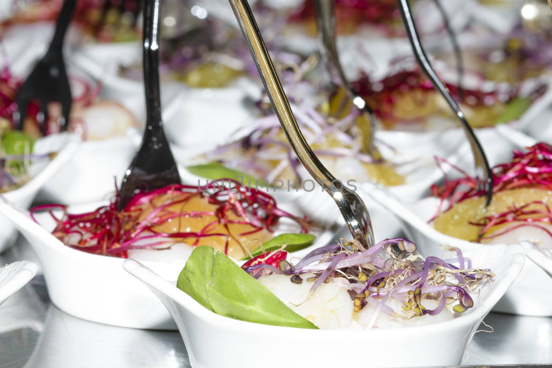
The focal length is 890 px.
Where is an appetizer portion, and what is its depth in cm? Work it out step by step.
Position in the image: (335, 287)
Endpoints: (176, 285), (488, 280)
Apparent size = √((488 − 176)² + (285 − 280)²) = 312 px
Real size ≈ 7.6 cm
Depth = focal length × real size ÷ apparent size = 890 × 7.6 ÷ 312 = 21.7 cm
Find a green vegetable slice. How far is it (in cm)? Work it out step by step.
Position in the image: (234, 290)
Endpoints: (185, 265), (316, 328)
Apparent size = √((316 − 185)² + (328 − 265)²) = 145 px
Real size ≈ 3.4 cm
Depth = focal length × real size ÷ apparent size = 890 × 3.4 ÷ 145 = 20.9 cm
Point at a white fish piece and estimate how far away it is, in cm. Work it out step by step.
Position in the image: (342, 306)
Endpoints: (259, 279), (451, 319)
Apparent size = √((451 − 259)² + (319 − 279)²) = 196 px
Real size ≈ 4.7 cm
Depth = focal length × real size ÷ apparent size = 890 × 4.7 ÷ 196 = 21.3 cm
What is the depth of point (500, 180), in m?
0.297
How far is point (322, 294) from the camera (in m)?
0.216
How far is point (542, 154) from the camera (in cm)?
29.9
